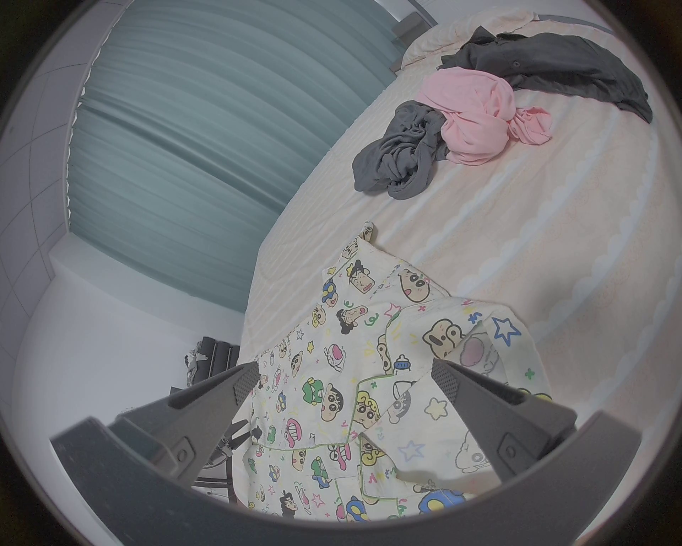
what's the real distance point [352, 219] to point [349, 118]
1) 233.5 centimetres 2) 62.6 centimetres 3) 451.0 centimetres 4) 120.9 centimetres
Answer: 4
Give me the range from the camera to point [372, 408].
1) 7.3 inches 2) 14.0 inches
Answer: 1
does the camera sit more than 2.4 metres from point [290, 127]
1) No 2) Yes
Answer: 1
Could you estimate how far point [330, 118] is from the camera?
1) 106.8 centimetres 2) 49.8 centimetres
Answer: 1
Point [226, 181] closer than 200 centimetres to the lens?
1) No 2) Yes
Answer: 2
